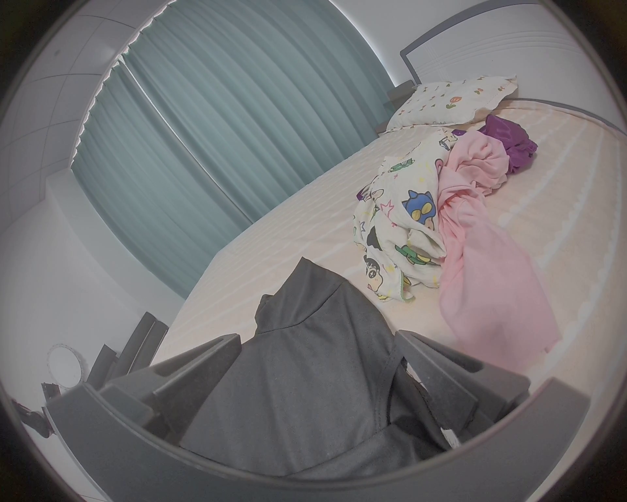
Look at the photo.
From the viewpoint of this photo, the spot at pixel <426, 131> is 0.502m away.
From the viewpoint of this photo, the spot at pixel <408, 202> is 0.162m away.
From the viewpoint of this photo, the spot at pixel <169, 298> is 1.857m away.
